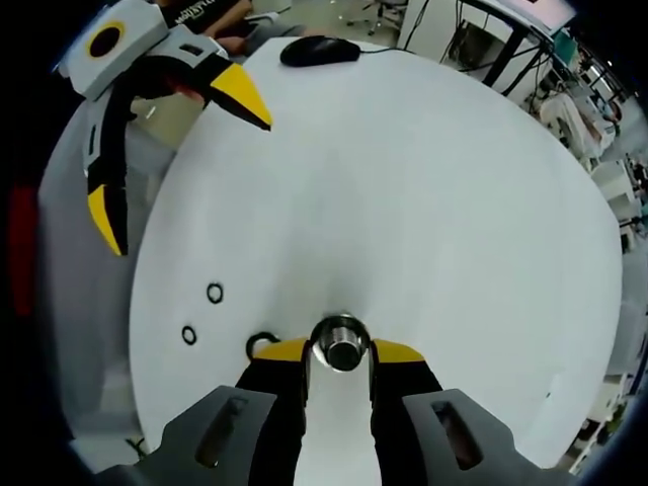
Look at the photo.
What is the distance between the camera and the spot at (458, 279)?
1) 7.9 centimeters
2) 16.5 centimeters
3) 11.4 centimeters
2
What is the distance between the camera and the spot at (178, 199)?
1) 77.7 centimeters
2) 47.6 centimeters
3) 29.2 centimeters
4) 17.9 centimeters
4
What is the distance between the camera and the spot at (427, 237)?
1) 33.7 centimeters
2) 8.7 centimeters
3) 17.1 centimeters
3
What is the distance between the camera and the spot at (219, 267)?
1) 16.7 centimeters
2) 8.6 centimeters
1
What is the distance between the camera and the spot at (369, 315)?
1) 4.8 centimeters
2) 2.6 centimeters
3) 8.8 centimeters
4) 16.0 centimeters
4
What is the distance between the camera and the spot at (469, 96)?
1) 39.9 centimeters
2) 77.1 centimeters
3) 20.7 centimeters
3
